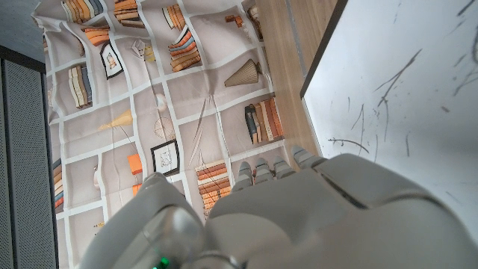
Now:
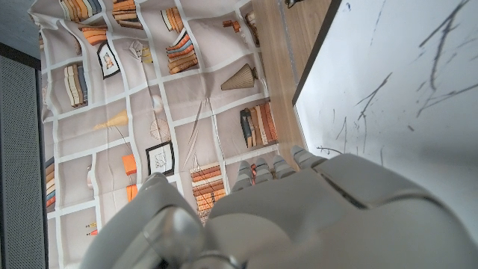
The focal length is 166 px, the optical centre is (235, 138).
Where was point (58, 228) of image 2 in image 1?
[67, 228]
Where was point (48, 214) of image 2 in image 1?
[57, 214]
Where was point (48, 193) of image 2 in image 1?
[56, 194]
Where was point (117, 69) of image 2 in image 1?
[120, 68]
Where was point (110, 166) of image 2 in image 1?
[116, 166]
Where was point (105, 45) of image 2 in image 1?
[108, 46]
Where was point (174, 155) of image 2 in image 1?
[179, 154]
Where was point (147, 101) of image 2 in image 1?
[151, 100]
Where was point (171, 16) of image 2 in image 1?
[172, 13]
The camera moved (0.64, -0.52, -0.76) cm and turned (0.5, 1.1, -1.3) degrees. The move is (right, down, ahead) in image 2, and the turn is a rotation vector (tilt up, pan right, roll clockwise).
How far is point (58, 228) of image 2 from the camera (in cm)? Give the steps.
In image 1: (67, 228)
Lens distortion: small, but non-square pixels can throw off triangulation
Depth ≈ 58.1 cm
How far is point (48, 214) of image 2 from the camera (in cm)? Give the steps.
In image 1: (57, 214)
Lens distortion: small, but non-square pixels can throw off triangulation
Depth ≈ 58.9 cm
